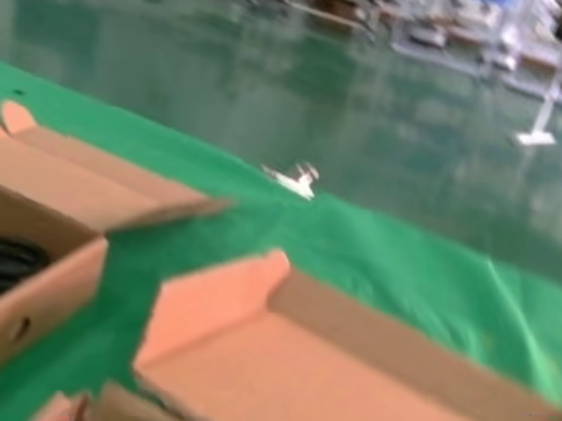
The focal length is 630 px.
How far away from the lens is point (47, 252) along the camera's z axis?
0.476 m

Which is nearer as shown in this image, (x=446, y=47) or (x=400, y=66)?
(x=400, y=66)

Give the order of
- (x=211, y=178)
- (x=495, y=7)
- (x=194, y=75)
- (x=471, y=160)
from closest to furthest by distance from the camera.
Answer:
(x=211, y=178)
(x=471, y=160)
(x=194, y=75)
(x=495, y=7)

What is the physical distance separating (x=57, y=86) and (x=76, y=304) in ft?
1.548

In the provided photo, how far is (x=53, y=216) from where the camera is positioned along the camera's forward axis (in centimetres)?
46.6

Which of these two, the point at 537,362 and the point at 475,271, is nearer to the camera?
the point at 537,362

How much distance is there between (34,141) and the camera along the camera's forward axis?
2.229 feet

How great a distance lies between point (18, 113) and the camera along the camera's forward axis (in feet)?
2.292

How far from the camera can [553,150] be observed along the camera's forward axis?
3390mm

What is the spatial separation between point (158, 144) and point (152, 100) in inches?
86.13

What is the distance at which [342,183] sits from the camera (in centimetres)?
256.0

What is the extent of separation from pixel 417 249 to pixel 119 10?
151.50 inches

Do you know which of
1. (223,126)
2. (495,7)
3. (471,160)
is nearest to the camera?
(223,126)

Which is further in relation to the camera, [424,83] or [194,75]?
[424,83]

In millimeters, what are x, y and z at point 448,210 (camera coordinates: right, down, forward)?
(663, -2, 2507)

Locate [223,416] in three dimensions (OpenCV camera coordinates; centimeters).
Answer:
(-3.3, 11.6, 36.0)

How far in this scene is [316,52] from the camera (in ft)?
13.520

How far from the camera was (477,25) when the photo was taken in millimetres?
4598

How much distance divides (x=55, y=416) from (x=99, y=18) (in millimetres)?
3875

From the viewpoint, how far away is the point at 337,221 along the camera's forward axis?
0.678 m

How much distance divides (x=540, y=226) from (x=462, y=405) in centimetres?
227.6

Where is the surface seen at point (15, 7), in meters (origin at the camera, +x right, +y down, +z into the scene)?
(-1.572, -1.202, 3.662)

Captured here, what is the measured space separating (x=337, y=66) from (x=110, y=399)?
12.274ft
